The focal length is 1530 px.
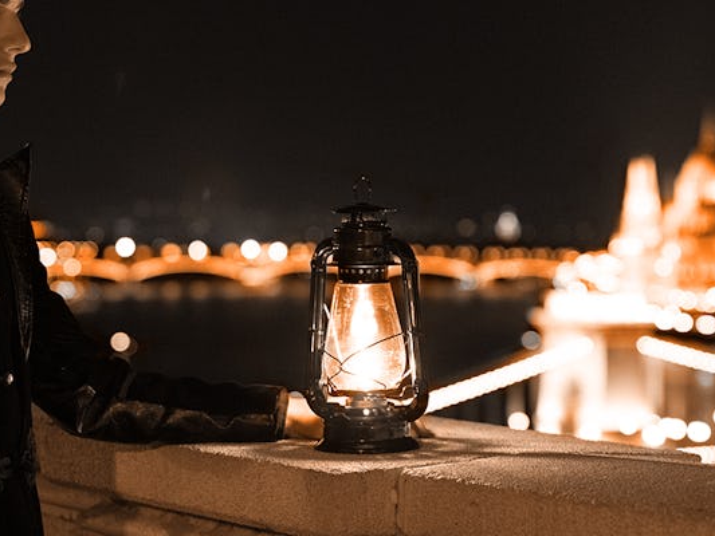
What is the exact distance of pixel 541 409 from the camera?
3872 cm

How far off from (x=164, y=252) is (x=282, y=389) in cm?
6787

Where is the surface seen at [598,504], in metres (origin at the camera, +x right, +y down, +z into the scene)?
(0.28, 0.28, 1.81)

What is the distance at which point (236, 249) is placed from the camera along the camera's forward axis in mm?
73499

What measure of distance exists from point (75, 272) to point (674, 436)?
28.0 metres

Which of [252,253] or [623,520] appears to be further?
[252,253]

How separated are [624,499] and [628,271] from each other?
20417 millimetres

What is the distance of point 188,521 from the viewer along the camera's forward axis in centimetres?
230

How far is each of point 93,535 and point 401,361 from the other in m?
0.56

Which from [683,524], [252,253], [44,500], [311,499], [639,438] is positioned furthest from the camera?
[252,253]

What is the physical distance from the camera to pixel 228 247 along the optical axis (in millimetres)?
75226

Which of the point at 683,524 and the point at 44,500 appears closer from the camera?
the point at 683,524

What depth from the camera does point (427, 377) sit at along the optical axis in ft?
7.81

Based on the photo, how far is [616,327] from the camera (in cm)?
1712

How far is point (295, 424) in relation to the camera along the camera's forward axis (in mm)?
2387

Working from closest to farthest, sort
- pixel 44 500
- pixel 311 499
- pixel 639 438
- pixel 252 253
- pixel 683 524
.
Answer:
pixel 683 524 → pixel 311 499 → pixel 44 500 → pixel 639 438 → pixel 252 253

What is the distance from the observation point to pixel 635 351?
704 inches

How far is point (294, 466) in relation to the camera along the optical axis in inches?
83.4

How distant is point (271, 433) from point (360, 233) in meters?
0.33

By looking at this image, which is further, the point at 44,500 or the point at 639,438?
the point at 639,438

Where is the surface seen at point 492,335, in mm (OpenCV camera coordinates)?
(5998, 3006, 68410)

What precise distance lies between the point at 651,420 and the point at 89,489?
21.3 metres

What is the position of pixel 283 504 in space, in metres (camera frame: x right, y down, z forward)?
(-0.10, 0.33, 2.13)
